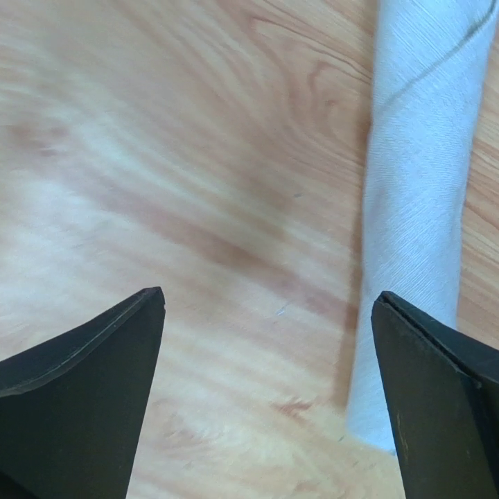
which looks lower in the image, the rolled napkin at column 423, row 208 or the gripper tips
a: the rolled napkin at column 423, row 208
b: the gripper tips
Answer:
b
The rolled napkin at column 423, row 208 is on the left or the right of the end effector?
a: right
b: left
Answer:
a
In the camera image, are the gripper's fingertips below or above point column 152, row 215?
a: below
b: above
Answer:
a
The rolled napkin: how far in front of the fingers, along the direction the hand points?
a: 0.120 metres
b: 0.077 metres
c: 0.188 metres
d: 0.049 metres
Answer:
b
